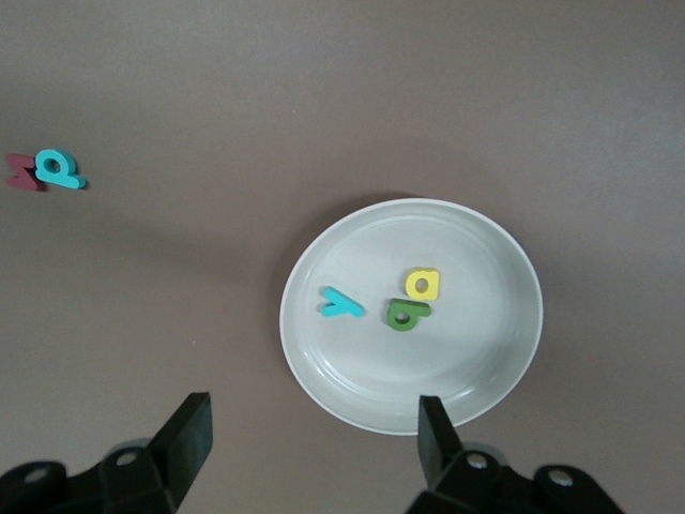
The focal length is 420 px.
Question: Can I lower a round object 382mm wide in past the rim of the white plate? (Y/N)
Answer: N

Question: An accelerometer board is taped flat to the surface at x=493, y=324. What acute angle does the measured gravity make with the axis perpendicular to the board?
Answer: 16 degrees

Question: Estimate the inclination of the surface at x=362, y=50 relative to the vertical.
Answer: 90 degrees

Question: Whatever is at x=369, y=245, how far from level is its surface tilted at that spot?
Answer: 7 degrees

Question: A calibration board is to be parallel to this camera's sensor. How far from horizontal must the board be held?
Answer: 18 degrees

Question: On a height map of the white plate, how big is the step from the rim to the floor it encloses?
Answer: 22mm

